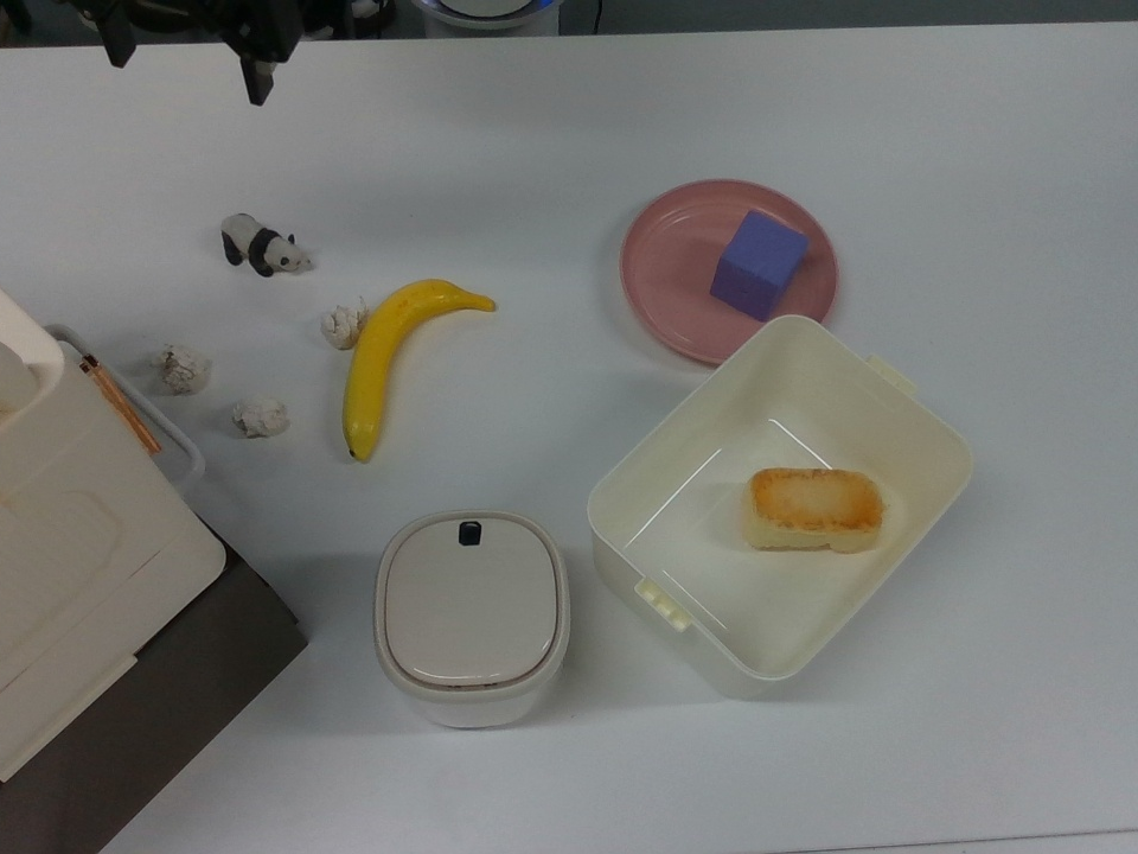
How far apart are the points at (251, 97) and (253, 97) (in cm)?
0.1
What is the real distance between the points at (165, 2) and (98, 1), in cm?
4.7
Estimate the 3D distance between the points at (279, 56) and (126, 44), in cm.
12.3
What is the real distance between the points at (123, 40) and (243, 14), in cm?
9.5
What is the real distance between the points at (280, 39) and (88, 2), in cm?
12.0
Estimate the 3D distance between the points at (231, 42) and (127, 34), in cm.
9.5
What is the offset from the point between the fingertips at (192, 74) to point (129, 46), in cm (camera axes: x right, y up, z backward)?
-3.9, 1.7, 0.1
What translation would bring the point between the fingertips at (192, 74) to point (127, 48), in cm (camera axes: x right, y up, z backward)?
-4.0, 1.5, 0.3
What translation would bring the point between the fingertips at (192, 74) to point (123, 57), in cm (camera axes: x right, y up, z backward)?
-4.2, 0.9, 0.4
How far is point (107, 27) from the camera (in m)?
0.634
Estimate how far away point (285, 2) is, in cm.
59.4
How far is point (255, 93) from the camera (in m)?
0.646
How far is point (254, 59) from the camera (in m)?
0.617
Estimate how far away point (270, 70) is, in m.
0.639
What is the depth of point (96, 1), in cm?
61.4
